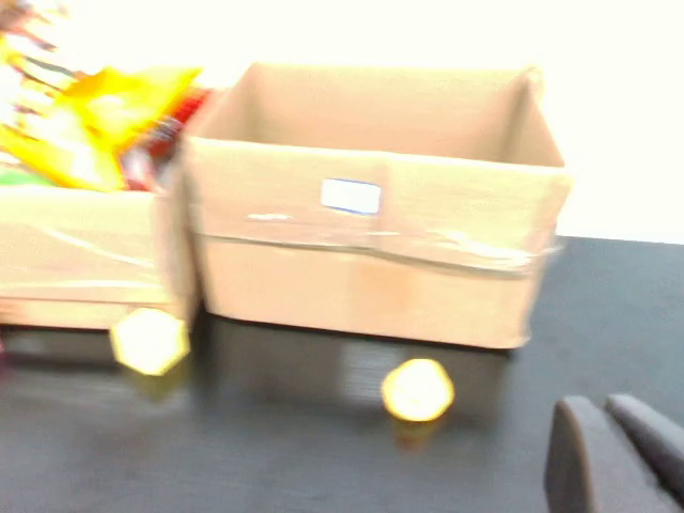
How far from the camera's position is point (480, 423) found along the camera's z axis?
19.99 inches

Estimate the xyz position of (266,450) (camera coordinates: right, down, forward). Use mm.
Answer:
(-54, 133, 481)

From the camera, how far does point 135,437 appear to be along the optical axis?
48.6 cm

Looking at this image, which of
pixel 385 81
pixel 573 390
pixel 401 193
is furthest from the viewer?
pixel 385 81

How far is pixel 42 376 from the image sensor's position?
0.53 metres

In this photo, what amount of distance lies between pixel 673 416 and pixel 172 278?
1.377 ft

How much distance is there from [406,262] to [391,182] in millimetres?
76

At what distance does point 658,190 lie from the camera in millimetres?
708

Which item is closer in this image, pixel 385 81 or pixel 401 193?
pixel 401 193

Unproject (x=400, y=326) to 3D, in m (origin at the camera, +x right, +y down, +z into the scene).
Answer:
(0.053, 0.048, 0.563)

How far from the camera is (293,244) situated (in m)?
0.51

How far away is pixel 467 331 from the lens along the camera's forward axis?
1.826 feet

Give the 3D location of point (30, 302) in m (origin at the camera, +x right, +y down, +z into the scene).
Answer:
(-0.268, 0.028, 0.567)

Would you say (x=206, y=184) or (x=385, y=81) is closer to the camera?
(x=206, y=184)

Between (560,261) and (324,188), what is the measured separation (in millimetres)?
310

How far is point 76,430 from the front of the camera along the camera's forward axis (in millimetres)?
491

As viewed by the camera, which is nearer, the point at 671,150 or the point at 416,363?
the point at 416,363

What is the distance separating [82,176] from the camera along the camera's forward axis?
1.592ft

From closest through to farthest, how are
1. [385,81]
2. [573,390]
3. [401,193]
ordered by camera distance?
1. [401,193]
2. [573,390]
3. [385,81]

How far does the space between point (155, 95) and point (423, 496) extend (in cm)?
38.1

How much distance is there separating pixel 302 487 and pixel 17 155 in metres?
0.33

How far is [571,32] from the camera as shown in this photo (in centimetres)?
62.5
